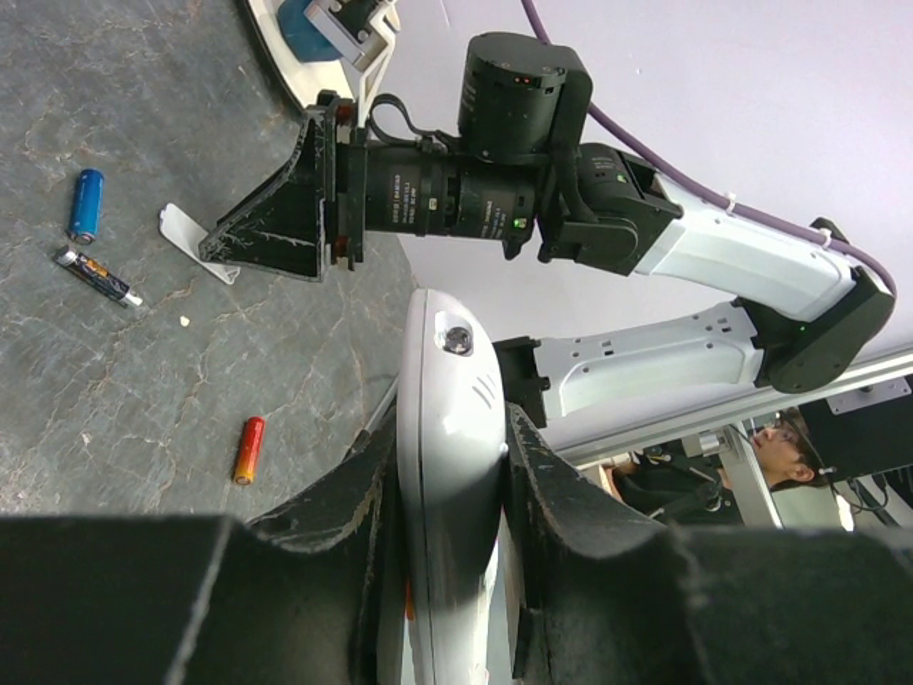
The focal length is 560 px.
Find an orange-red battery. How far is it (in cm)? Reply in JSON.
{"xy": [248, 455], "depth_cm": 33.0}
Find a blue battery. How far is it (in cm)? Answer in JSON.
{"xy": [87, 199], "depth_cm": 28.0}
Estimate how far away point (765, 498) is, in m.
0.997
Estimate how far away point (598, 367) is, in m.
0.491
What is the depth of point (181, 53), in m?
0.415
